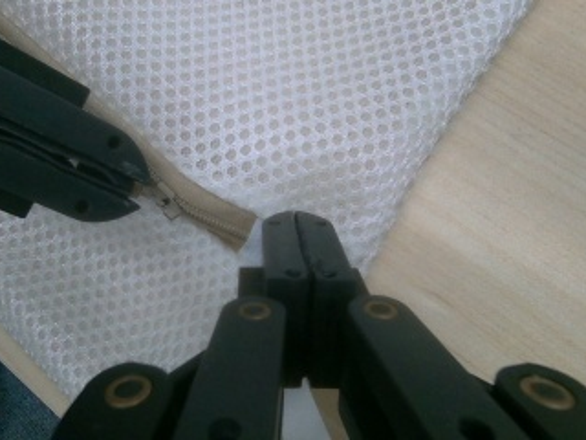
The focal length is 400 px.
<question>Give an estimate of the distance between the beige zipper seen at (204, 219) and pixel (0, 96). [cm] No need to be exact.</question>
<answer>5</answer>
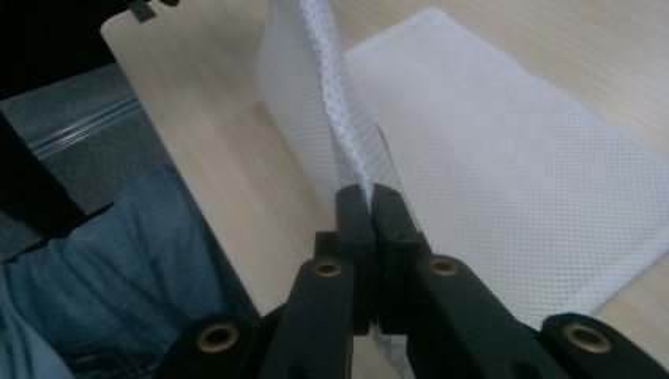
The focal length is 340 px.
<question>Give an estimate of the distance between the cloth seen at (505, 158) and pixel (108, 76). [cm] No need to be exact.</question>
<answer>129</answer>
